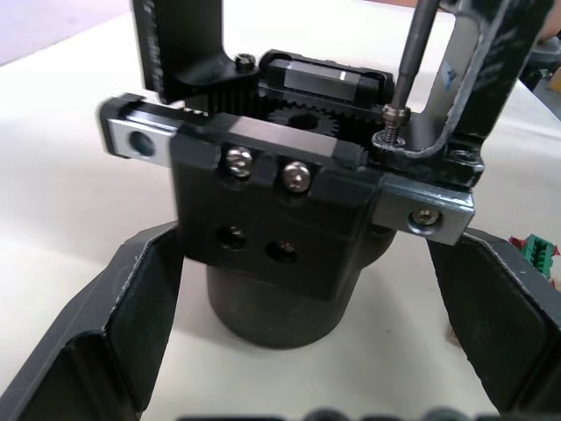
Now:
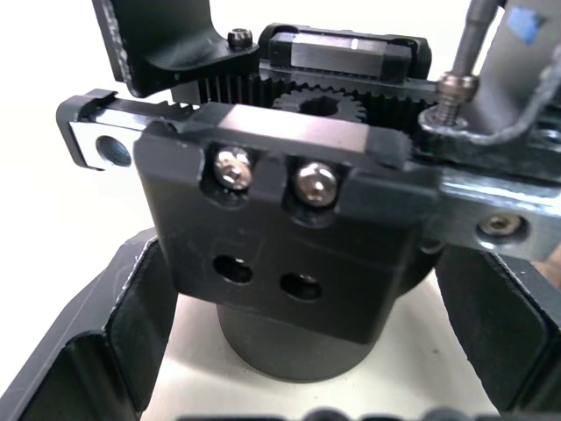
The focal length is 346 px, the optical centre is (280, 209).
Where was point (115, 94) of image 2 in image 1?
[143, 98]
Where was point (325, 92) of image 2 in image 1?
[309, 110]
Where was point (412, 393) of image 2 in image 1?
[367, 362]
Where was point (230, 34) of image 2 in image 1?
[237, 58]
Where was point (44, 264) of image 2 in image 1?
[54, 240]
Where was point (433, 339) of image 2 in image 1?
[389, 321]
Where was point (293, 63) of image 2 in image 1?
[285, 85]
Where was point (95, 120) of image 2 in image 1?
[128, 118]
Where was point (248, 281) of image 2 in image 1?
[241, 248]
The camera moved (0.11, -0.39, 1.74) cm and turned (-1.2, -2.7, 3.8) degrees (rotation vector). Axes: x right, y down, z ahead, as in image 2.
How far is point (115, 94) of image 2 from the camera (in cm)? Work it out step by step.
Same point in image 1: (143, 98)
Lens distortion: small
With the camera's turn undone = (143, 98) rotated by (1.2, 2.7, -3.8) degrees = (154, 101)
Disparity in x = 154 − 115 = 39 px
Pixels from centre = 154 − 280 = -126 px
Depth = (focal length × move right − pixels from centre × move ahead) ÷ disparity = (346 × 0.11 − (-126) × 1.74) ÷ 39 = (38.06 − (-219.24)) ÷ 39 = 257.3 ÷ 39 = 6.6 cm
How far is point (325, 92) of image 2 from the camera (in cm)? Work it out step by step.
Same point in image 1: (309, 110)
Lens distortion: small
With the camera's turn undone = (309, 110) rotated by (1.2, 2.7, -3.8) degrees = (319, 99)
Disparity in y = 99 − 92 = 7 px, too small to triangulate
Depth by eye ≈ 6.5 cm
